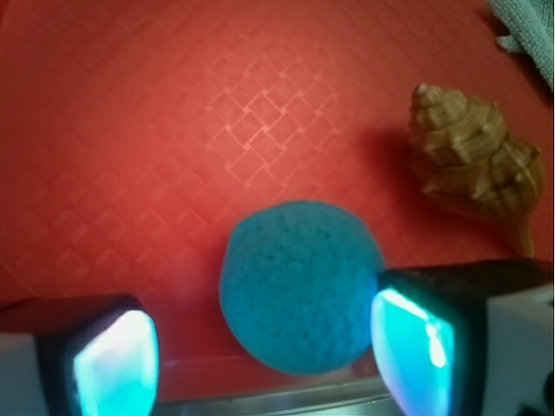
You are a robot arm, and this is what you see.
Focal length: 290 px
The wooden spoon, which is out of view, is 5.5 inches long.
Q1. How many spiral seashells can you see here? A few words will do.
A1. Just one seashell

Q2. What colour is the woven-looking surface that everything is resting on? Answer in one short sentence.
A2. The surface is red.

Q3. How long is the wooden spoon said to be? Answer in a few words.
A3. 5.5 inches long

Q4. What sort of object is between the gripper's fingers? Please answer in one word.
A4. Ball

Q5. the depth at the brown seashell located at 468,161?
A5. 82 mm

